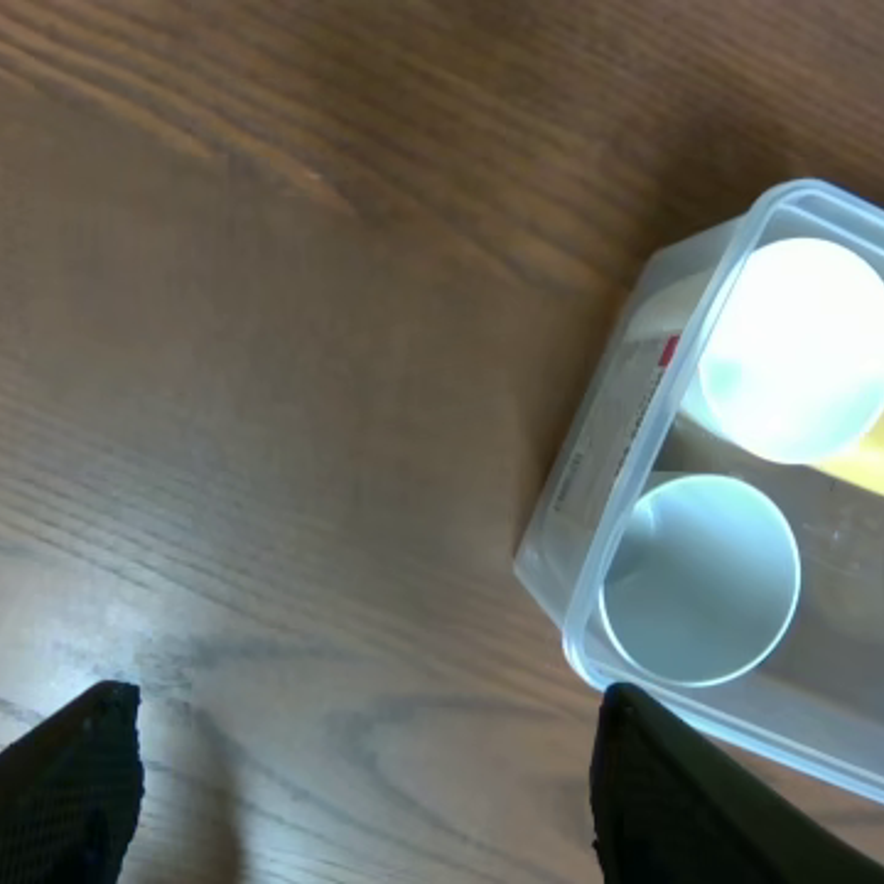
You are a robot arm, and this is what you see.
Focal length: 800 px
Centering the tool tip on the container at (865, 708) calls for a sideways translation of 26 cm to the right.
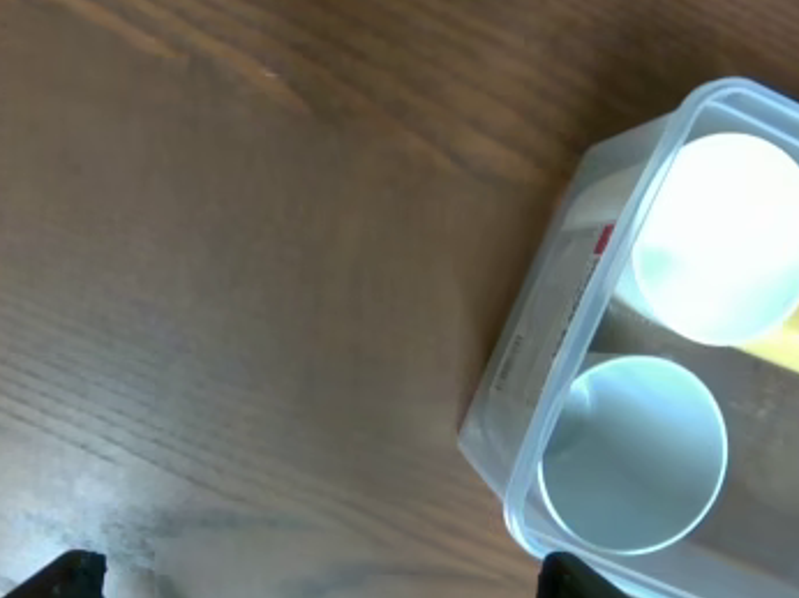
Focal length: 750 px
Centering the tool tip on the container at (788, 576) calls for a sideways translation of 26 cm to the right.
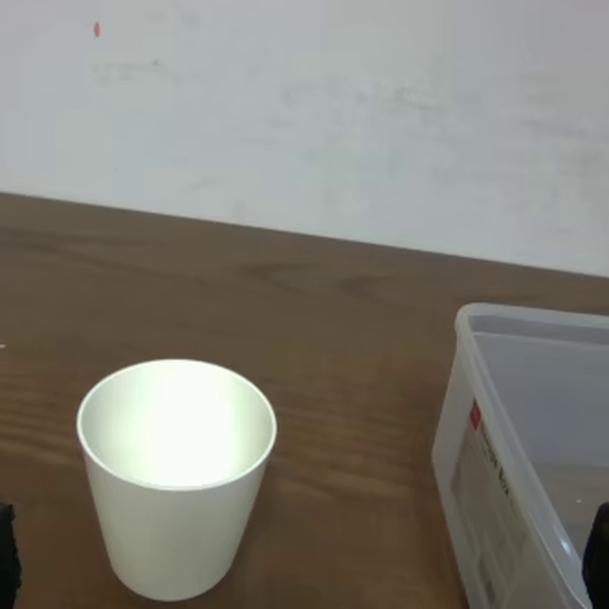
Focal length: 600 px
Centering the tool tip on the white cup at (177, 424) calls for a sideways translation of 5 cm to the left.
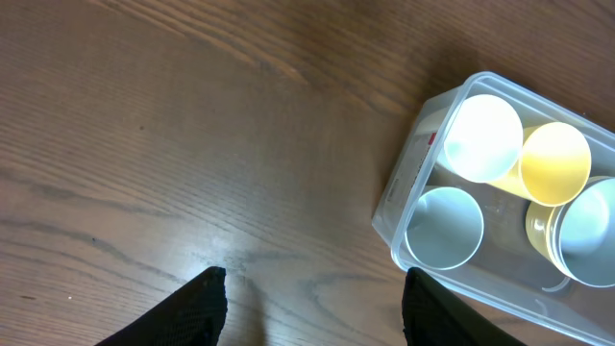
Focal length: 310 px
Centering the tool tip on the container at (506, 278) calls for a sideways translation of 25 cm to the right.
